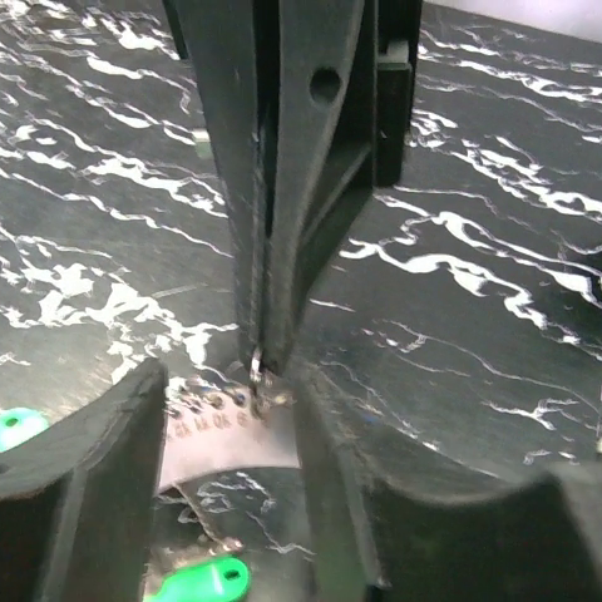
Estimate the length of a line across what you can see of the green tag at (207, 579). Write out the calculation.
Physical size ≈ 3.2 cm
Edge pixels: (164, 579), (250, 579)
Size in pixels = 250 - 164 = 86 px
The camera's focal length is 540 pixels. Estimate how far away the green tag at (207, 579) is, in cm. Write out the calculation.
Depth = focal length × physical size / size in pixels = 540 × 3.2 / 86 = 20.1 cm
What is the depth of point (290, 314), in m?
0.153
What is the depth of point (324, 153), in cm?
14.3
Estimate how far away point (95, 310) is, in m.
0.287
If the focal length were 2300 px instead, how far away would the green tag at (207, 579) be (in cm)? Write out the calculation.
Depth = focal length × physical size / size in pixels = 2300 × 3.2 / 86 = 85.6 cm
